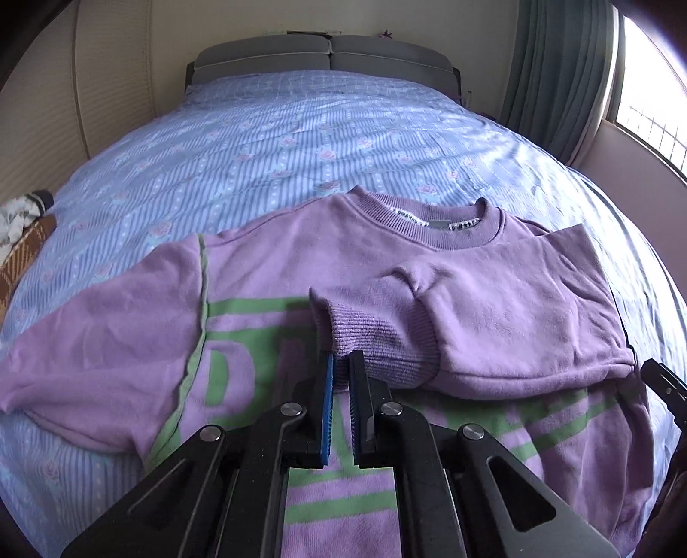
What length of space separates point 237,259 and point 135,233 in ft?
0.42

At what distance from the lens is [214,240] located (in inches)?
7.21

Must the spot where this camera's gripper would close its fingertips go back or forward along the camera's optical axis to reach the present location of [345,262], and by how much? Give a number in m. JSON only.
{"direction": "forward", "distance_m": 0.046}

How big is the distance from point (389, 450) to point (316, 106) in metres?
0.67

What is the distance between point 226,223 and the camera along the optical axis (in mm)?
201

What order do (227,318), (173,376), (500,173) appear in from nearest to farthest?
(173,376) < (227,318) < (500,173)

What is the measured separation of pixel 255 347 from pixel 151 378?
0.06 meters

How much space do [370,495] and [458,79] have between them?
220.6cm

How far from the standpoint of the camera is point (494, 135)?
582 millimetres

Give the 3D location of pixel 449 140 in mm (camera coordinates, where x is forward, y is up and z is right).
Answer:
(391, 272, 199)

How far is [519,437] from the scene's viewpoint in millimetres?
109

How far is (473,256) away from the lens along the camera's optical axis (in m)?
0.18

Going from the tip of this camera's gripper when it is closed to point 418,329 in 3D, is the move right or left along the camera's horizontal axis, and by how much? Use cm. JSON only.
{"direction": "right", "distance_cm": 4.1}

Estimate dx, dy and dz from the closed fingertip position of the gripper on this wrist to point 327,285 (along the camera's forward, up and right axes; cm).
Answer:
(3.3, 3.8, -0.7)

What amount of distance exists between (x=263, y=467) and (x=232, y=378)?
0.07 m

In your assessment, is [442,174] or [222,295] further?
[442,174]

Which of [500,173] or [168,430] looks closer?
[168,430]

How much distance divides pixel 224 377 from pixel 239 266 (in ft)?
0.25

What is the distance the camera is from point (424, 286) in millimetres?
146

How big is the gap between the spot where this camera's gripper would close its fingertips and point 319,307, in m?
0.03

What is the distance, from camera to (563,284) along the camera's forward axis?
0.16 m

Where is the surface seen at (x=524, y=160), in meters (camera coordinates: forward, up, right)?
(0.443, 0.304, 0.431)

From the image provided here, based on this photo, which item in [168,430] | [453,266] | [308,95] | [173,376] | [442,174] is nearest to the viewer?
[168,430]

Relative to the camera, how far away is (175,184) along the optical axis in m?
0.24

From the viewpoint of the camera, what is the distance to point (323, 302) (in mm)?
134

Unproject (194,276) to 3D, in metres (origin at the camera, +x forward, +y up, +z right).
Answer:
(0.154, 0.010, -0.095)

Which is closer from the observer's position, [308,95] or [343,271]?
[343,271]
